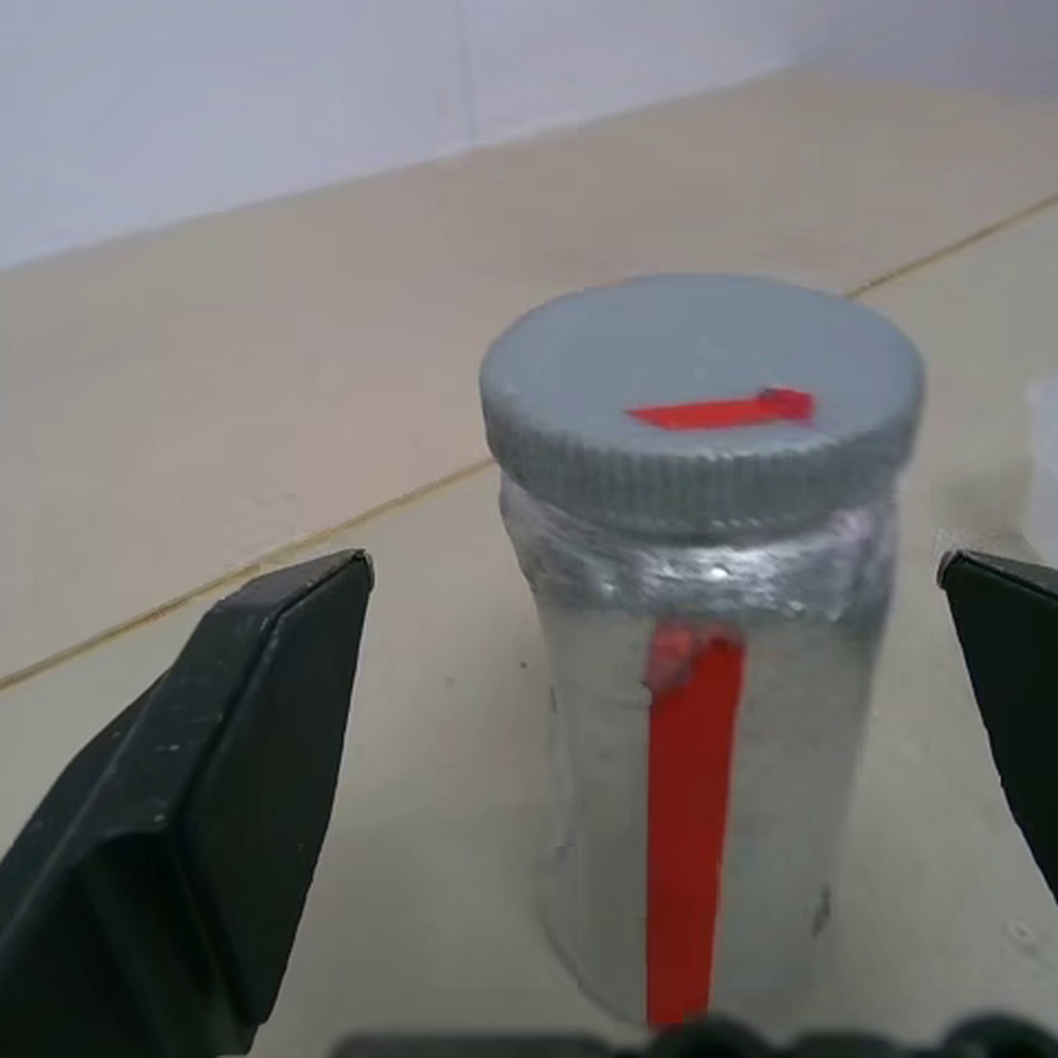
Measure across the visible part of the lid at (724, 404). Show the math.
True size ≈ 4.4 cm
Edges: (483, 404), (918, 404)
Size in pixels = 918 − 483 = 435 px
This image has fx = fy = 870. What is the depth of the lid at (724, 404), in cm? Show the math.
Distance from the camera = focal length × true size ÷ size in pixels = 870 × 4.4 ÷ 435 = 8.8 cm
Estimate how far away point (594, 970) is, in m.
0.128
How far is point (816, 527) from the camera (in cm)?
8.5
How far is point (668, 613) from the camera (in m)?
0.085
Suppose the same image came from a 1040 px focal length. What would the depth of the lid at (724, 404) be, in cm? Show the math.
Distance from the camera = focal length × true size ÷ size in pixels = 1040 × 4.4 ÷ 435 = 10.5 cm
